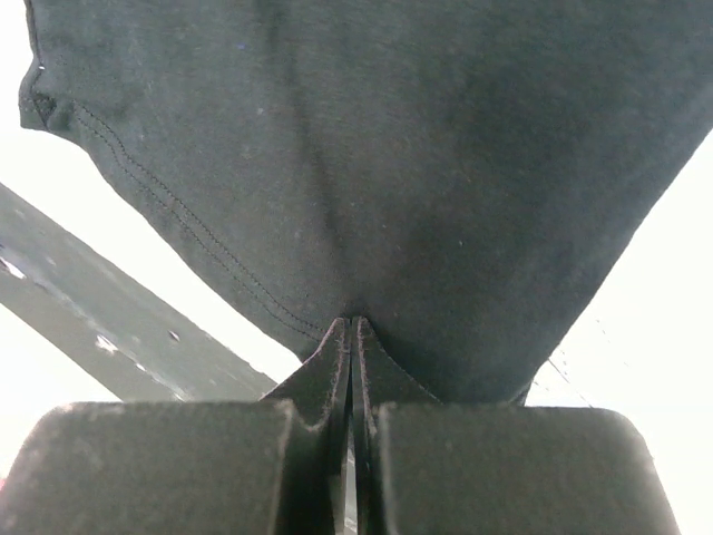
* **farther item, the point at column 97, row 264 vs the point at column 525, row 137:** the point at column 97, row 264
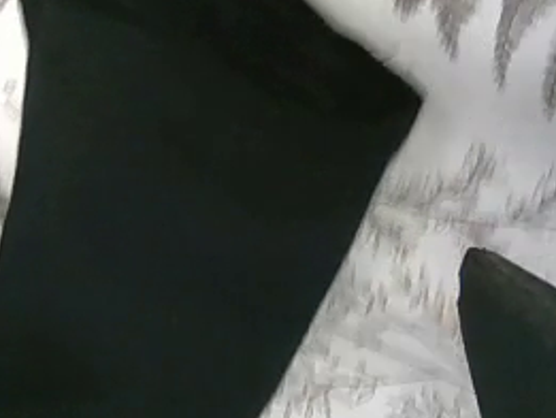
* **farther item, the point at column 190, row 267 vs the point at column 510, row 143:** the point at column 190, row 267
